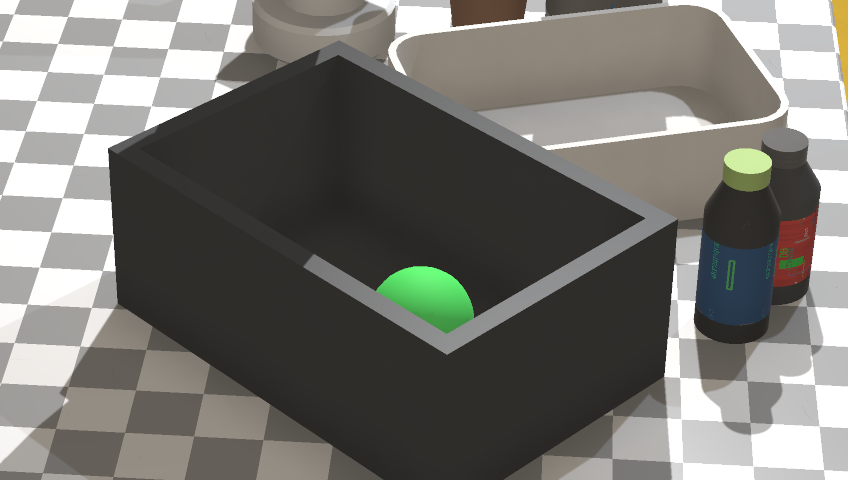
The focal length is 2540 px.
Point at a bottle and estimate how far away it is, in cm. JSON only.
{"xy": [738, 251], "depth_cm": 159.8}
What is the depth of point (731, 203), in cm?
159.0
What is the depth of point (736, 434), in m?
1.561
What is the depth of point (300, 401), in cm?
155.2
